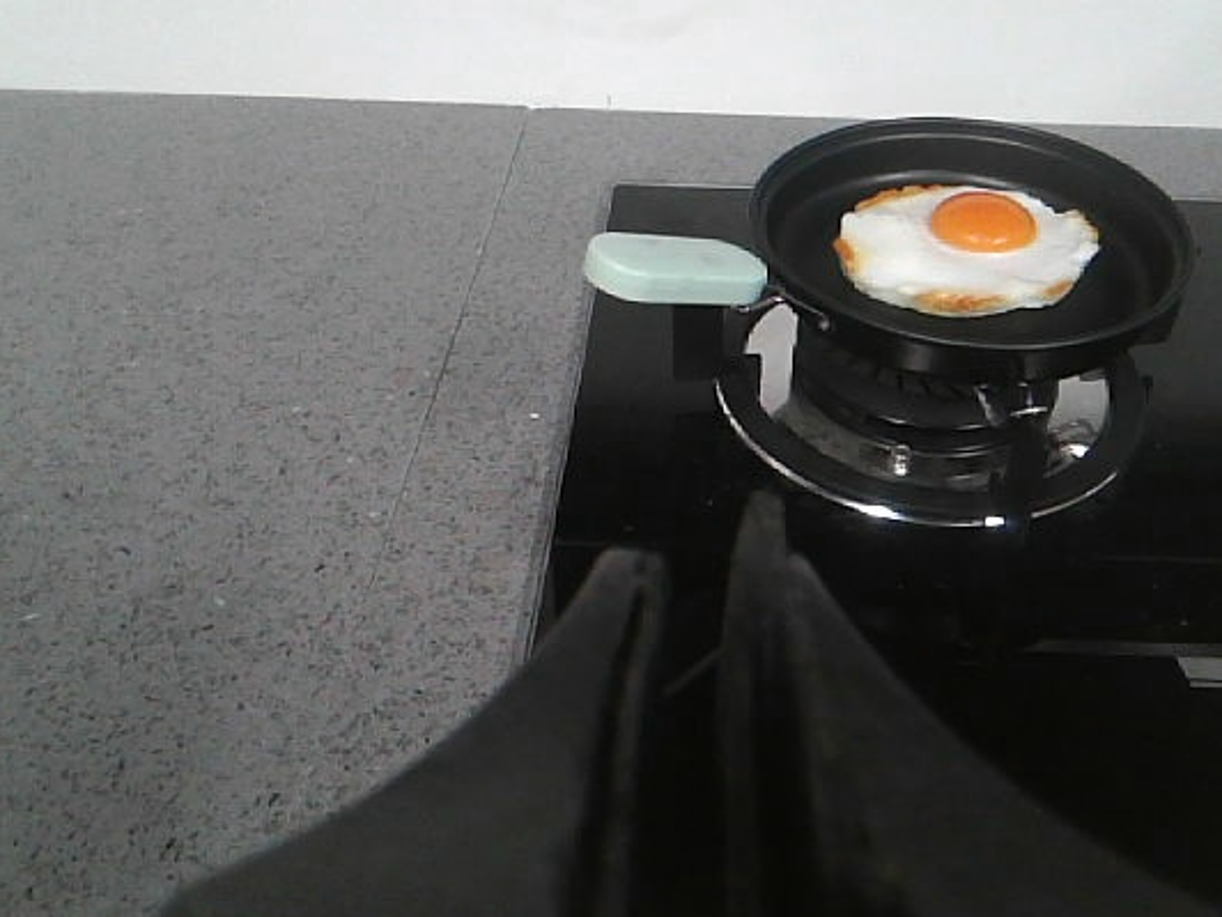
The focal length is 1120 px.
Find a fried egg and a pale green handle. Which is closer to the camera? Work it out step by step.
Fried egg: at (929, 249), depth ≈ 43.3 cm
Pale green handle: at (628, 263), depth ≈ 34.5 cm
Compare the depths: 34.5 < 43.3
Closer to the camera: pale green handle
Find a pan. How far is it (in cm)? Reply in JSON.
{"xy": [1122, 302], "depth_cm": 41.5}
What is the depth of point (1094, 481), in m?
0.429
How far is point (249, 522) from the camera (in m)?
0.418
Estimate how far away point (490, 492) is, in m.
0.432
